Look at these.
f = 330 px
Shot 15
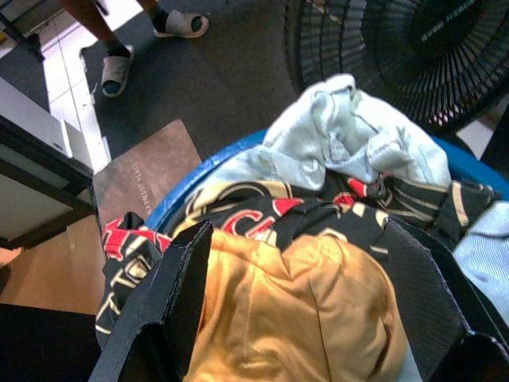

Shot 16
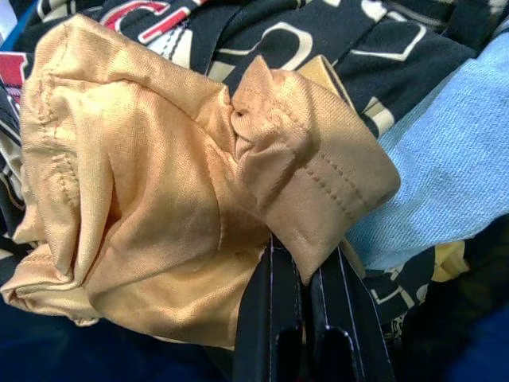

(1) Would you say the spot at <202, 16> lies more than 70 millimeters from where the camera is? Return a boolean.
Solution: True
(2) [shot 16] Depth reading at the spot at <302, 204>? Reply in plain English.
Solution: Roughly 75 millimeters from the viewpoint.
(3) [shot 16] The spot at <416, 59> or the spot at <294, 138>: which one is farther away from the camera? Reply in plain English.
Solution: The spot at <416, 59> sits farther back.
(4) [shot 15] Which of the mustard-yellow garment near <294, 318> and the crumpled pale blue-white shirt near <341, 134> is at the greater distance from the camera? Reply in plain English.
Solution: The more distant is the crumpled pale blue-white shirt.
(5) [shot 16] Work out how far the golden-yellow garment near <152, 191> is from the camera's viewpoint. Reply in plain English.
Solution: Roughly 89 millimeters.
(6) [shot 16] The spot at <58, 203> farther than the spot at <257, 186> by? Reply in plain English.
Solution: Around 23 millimeters deeper.
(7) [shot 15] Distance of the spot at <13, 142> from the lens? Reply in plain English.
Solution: The depth is 872 millimeters.
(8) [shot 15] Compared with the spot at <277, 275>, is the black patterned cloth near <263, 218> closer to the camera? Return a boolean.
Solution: False
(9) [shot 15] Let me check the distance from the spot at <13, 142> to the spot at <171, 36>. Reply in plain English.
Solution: 697 millimeters or so.
